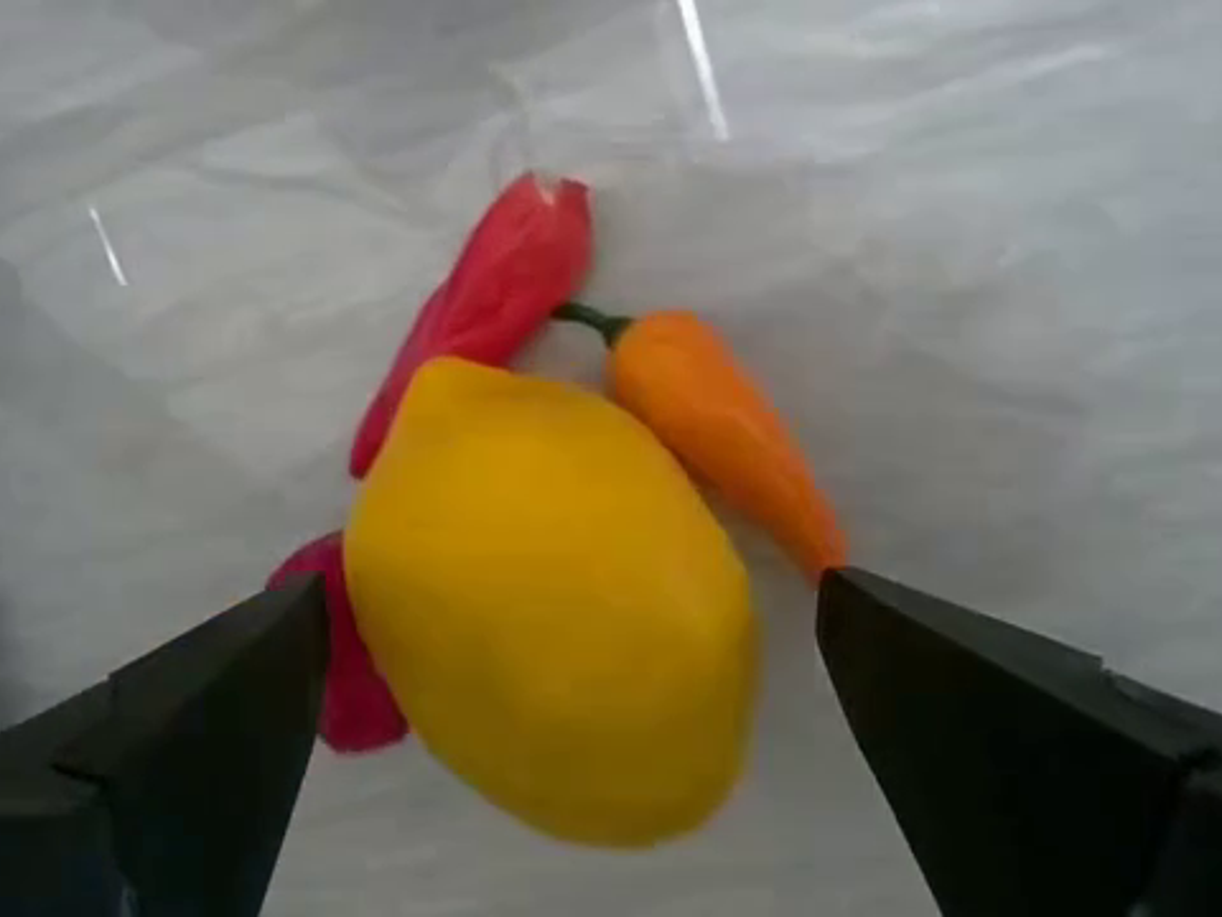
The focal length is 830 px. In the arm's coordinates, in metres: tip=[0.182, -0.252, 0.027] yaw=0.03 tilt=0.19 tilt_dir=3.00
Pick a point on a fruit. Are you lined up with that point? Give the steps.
Fruit: pixel (546, 599)
Spot straight below the gripper: (571, 611)
Gap right in the image ≈ -0.002 m
Gap up in the image ≈ 0.012 m
Image right, in the arm's axes = (cos(yaw), sin(yaw)) = (cos(0.03), sin(0.03)) = (1.000, 0.030)
Image up, in the arm's axes = (-sin(yaw), cos(yaw)) = (-0.030, 1.000)
Move = gap right · image right + gap up · image up = -0.002 · (1.000, 0.030) + 0.012 · (-0.030, 1.000) = (-0.002, 0.012) m
New position = tip + move = (0.182, -0.252) + (-0.002, 0.012) = (0.180, -0.240) m
Length of the move = √((-0.002)² + 0.012²) = 0.012 m
Lined up (within 0.02 m)? 0.012 < 0.02, so yes
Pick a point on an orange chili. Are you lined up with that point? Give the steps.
Orange chili: pixel (731, 441)
Spot straight below the gripper: (571, 611)
Gap right in the image ≈ 0.020 m
Gap up in the image ≈ 0.020 m
Image right, in the arm's axes = (cos(yaw), sin(yaw)) = (cos(0.03), sin(0.03)) = (1.000, 0.030)
Image up, in the arm's axes = (-sin(yaw), cos(yaw)) = (-0.030, 1.000)
Move = gap right · image right + gap up · image up = 0.020 · (1.000, 0.030) + 0.020 · (-0.030, 1.000) = (0.019, 0.021) m
New position = tip + move = (0.182, -0.252) + (0.019, 0.021) = (0.201, -0.231) m
Length of the move = √(0.019² + 0.021²) = 0.028 m
Lined up (within 0.02 m)? 0.028 ≥ 0.02, so no
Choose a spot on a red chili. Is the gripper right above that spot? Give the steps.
Red chili: pixel (484, 304)
Spot straight below the gripper: (571, 611)
Gap right in the image ≈ -0.015 m
Gap up in the image ≈ 0.038 m
Image right, in the arm's axes = (cos(yaw), sin(yaw)) = (cos(0.03), sin(0.03)) = (1.000, 0.030)
Image up, in the arm's axes = (-sin(yaw), cos(yaw)) = (-0.030, 1.000)
Move = gap right · image right + gap up · image up = -0.015 · (1.000, 0.030) + 0.038 · (-0.030, 1.000) = (-0.016, 0.038) m
New position = tip + move = (0.182, -0.252) + (-0.016, 0.038) = (0.166, -0.214) m
Length of the move = √((-0.016)² + 0.038²) = 0.041 m
Lined up (within 0.02 m)? 0.041 ≥ 0.02, so no
